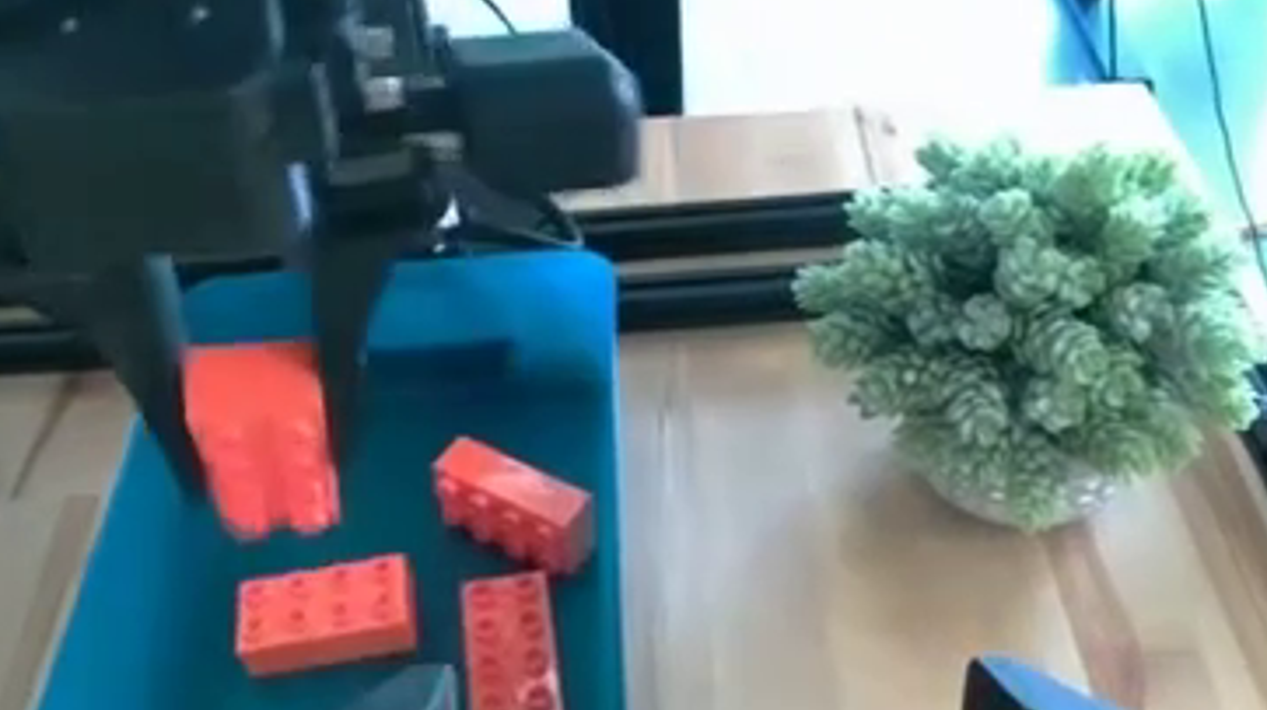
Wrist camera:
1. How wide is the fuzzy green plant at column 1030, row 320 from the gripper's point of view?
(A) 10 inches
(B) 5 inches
B
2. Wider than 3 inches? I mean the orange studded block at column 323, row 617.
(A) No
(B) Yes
A
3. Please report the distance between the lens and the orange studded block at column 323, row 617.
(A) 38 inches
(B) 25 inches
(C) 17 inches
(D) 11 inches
C
